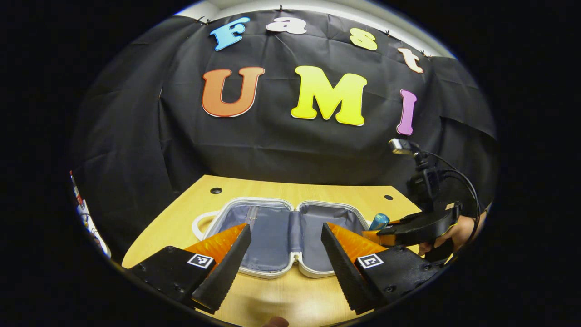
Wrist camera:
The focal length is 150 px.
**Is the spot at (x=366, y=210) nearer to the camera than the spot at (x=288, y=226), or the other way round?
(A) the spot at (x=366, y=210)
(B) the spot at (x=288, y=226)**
(B)

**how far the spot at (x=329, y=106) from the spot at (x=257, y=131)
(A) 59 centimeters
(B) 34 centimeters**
(B)

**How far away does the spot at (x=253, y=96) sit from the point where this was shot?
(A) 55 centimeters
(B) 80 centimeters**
(A)

